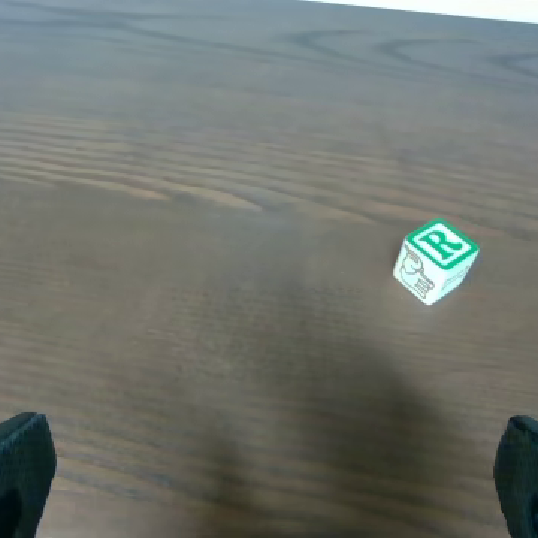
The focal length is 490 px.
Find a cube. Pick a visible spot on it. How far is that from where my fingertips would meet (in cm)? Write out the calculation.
Where the fingertips would meet: at (265, 441), depth: about 9.5 cm
Cube: at (438, 251), depth: about 25.7 cm
Ahead = object depth - fingertip depth = 25.7 - 9.5 = 16.2 cm
Right of the fingertips: about 9.0 cm
Down from the fingertips: about -4.3 cm
Total distance = sqrt(ahead^2 + right^2 + down^2) = sqrt(16.2^2 + 9.0^2 + (-4.3)^2) = 19.0 cm
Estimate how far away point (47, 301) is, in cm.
26.2
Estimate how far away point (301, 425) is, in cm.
22.4
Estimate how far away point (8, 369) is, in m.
0.235
